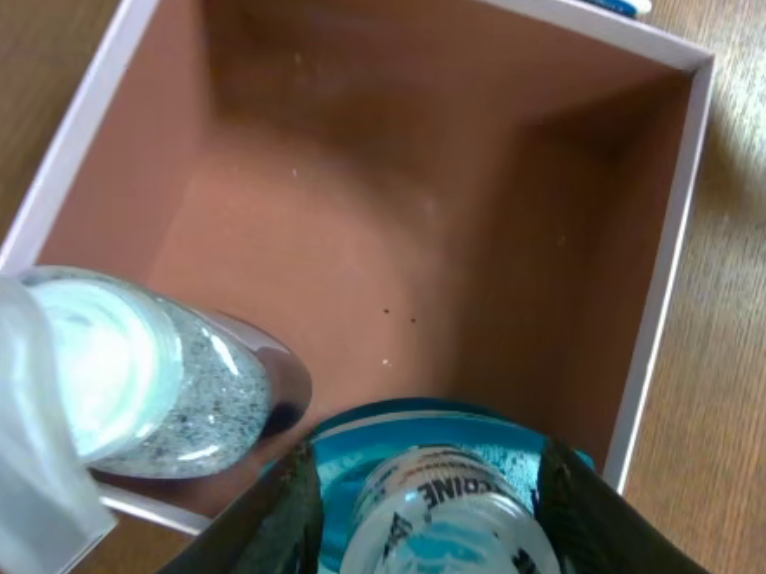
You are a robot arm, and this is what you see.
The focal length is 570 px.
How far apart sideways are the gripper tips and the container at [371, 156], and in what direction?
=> 2.9 centimetres to the left, roughly.
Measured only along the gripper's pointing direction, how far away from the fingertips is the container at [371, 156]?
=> 19.7 centimetres ahead.
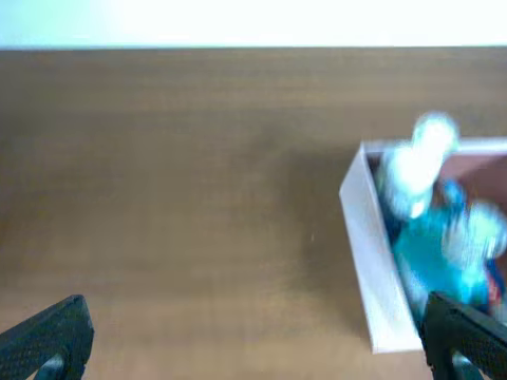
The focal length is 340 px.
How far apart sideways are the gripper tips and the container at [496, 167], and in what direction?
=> 28.4 centimetres to the right, roughly.
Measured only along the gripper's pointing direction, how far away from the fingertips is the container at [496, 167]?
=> 30.9 centimetres ahead.
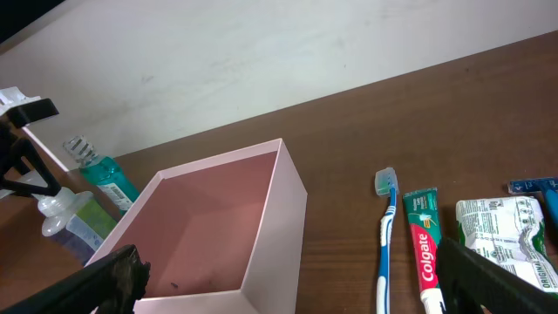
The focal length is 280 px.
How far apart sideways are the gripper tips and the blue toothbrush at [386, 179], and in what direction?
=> 12.6 centimetres to the right, roughly.
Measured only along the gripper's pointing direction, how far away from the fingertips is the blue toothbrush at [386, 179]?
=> 21.6 centimetres ahead.
